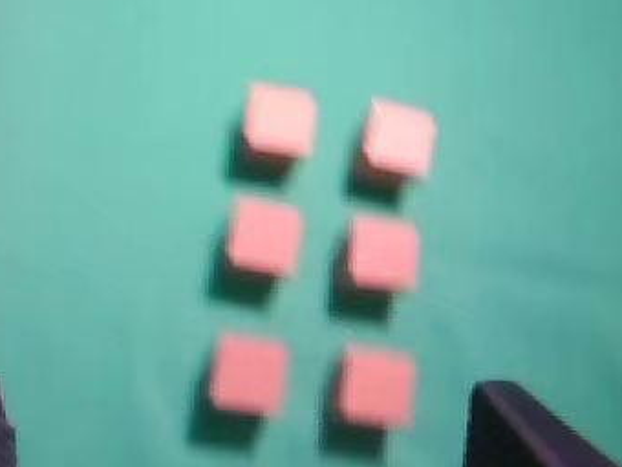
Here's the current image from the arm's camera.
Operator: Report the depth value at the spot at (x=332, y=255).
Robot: 43.2 centimeters.
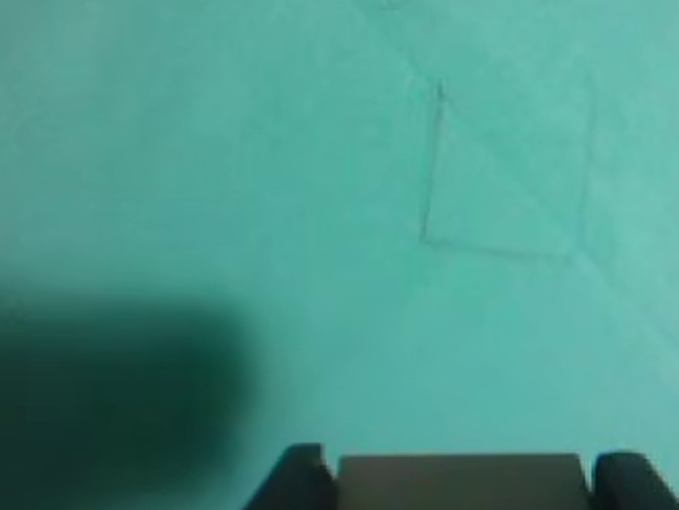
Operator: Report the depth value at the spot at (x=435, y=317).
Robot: 18.5 centimeters.
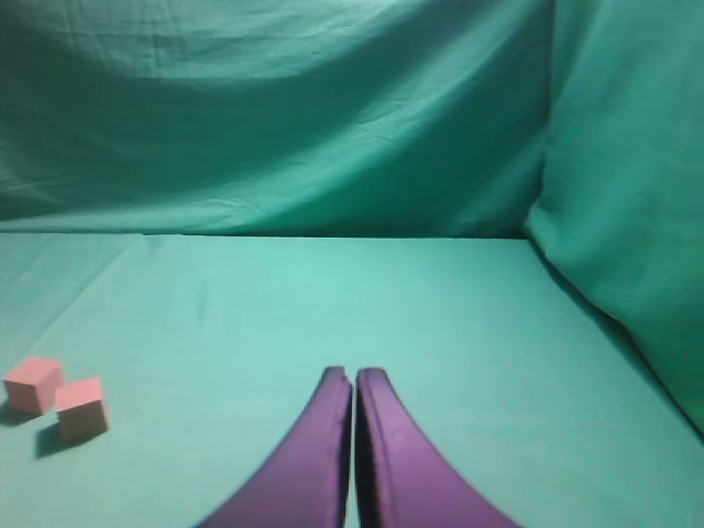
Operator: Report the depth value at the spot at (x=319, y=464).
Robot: 7.8 centimeters.
